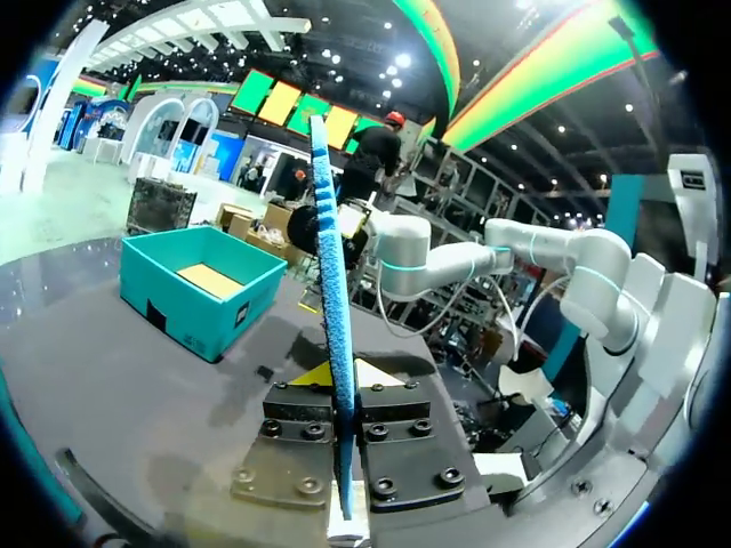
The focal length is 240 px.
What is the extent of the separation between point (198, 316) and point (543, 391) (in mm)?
2499

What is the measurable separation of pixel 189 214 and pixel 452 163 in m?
2.936

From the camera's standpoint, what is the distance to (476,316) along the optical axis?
2.576m

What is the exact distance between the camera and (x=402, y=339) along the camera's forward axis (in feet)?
3.041

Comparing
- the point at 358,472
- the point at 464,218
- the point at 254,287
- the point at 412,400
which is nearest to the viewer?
the point at 412,400

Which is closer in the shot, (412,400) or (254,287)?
(412,400)

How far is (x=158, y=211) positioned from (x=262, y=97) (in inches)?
209.62

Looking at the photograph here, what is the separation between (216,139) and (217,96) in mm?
1445

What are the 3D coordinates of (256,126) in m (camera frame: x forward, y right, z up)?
(5.456, -2.838, 4.142)

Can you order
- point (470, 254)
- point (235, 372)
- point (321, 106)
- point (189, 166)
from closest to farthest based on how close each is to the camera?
point (235, 372)
point (470, 254)
point (189, 166)
point (321, 106)

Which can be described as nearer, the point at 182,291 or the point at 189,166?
the point at 182,291

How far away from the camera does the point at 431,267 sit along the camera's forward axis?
1.651ft

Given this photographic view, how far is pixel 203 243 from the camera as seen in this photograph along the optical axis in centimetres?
66.8

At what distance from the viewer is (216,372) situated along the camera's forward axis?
0.364m

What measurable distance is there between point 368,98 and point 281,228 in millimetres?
4858

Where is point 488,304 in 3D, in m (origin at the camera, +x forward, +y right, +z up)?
(2.585, 1.568, -0.370)

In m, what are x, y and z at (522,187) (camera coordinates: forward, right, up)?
(5.480, 4.772, 2.475)

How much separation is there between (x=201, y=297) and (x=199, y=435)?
224 mm

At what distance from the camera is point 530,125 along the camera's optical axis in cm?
329.6

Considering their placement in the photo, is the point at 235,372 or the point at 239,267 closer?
the point at 235,372

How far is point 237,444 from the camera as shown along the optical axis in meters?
0.255

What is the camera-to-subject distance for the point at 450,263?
0.528 metres

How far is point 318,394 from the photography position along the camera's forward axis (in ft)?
0.267
